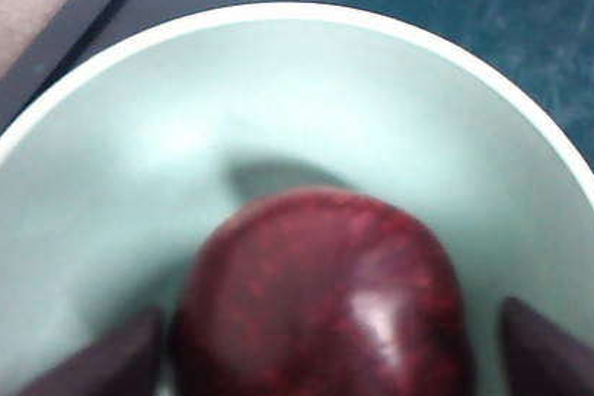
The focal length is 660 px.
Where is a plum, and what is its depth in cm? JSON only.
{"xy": [321, 348], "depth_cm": 10.3}
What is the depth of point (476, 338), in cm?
14.8
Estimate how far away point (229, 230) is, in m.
0.12
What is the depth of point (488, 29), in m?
0.19
